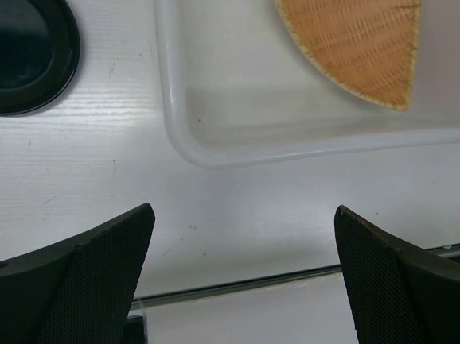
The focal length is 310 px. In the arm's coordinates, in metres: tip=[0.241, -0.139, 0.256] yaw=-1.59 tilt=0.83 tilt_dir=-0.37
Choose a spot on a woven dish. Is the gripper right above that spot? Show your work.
Woven dish: at (356, 28)
Where the gripper would land: (177, 165)
Gap right in the image ~ 0.230 m
Gap up in the image ~ 0.181 m
Image right, in the arm's axes = (cos(yaw), sin(yaw)) = (cos(-1.59), sin(-1.59)) = (-0.019, -1.000)
Image up, in the arm's axes = (-sin(yaw), cos(yaw)) = (1.000, -0.019)
Move = gap right * image right + gap up * image up = 0.230 * (-0.019, -1.000) + 0.181 * (1.000, -0.019) = (0.177, -0.233) m
Goal = tip + move = (0.241, -0.139) + (0.177, -0.233) = (0.418, -0.372) m
Distance to move = sqrt(0.177**2 + (-0.233)**2) = 0.293 m
Lined up (within 0.02 m)? 0.293 >= 0.02, so no
